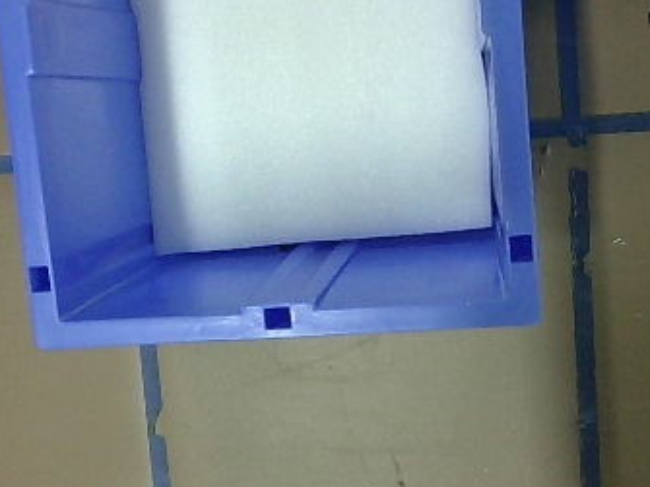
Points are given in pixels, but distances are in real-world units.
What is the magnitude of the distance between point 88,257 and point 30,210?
40 millimetres

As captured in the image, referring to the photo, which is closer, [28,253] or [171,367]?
[28,253]

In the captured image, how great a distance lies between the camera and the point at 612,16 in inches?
17.22

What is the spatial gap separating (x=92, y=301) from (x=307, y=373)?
0.491 feet

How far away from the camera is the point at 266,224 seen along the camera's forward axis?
1.487 feet

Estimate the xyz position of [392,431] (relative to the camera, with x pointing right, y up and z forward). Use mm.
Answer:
(38, -104, 499)

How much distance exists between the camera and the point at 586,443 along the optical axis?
18.92 inches

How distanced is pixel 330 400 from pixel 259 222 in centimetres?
11.5

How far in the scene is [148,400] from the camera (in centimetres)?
52.2

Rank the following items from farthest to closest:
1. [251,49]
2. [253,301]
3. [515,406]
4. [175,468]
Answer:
[175,468] → [515,406] → [251,49] → [253,301]

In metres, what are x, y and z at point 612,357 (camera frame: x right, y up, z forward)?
(0.151, -0.060, 0.470)

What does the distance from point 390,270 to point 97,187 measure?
136 millimetres

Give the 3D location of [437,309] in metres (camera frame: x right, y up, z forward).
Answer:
(0.042, -0.025, 0.338)

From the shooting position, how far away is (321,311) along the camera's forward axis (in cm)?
34.5

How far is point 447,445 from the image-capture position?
0.495m

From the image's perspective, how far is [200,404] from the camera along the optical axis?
1.695ft

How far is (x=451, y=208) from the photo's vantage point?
437mm

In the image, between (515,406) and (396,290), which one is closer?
(396,290)

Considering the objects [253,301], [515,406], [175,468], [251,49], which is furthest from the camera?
[175,468]

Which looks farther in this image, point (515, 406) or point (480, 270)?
point (515, 406)

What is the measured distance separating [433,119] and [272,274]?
0.355ft

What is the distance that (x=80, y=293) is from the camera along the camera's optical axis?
385 millimetres

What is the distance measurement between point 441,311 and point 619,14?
0.200 m
